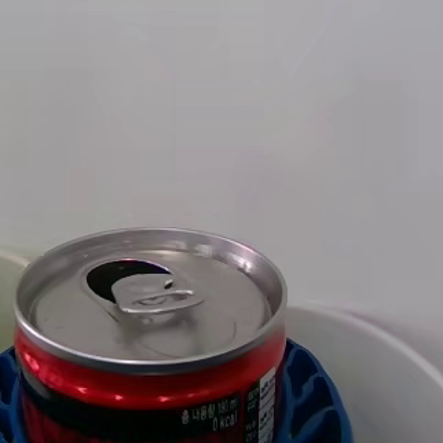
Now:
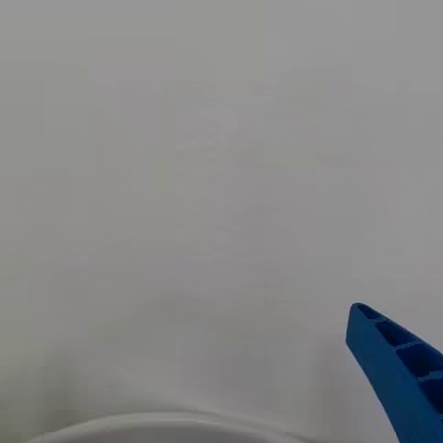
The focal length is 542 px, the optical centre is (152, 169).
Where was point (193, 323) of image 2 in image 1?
[268, 241]
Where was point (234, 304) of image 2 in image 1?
[293, 228]
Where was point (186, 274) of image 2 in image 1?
[263, 211]
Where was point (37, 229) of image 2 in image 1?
[169, 189]
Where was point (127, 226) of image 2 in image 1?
[225, 184]
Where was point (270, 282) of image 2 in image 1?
[314, 214]
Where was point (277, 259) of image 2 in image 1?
[317, 200]
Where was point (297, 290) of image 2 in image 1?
[331, 218]
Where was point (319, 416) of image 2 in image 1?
[349, 293]
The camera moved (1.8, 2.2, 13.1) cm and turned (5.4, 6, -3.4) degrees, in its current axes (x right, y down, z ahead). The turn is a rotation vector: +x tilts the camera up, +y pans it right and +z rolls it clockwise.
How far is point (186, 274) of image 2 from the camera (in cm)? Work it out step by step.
Match in image 1: (263, 211)
Lens distortion: small
Corrected for the turn = (263, 211) rotated by (-5.4, -6, 3.4) degrees = (202, 267)
Parallax in x = 202 - 186 = 16 px
Pixels from centre = 202 - 152 = 50 px
Depth = (focal length * move right - pixels from centre * move ahead) / parallax = (542 * 1.8 - 50 * 13.1) / 16 = (975.6 - 655) / 16 = 320.6 / 16 = 20.0 cm
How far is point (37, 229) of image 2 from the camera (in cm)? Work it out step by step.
Match in image 1: (169, 189)
Lens distortion: small
Corrected for the turn = (169, 189) rotated by (-5.4, -6, 3.4) degrees = (109, 240)
Parallax in x = 109 - 37 = 72 px
Pixels from centre = 109 - 152 = -43 px
Depth = (focal length * move right - pixels from centre * move ahead) / parallax = (542 * 1.8 - (-43) * 13.1) / 72 = (975.6 - (-563.3)) / 72 = 1538.9 / 72 = 21.4 cm
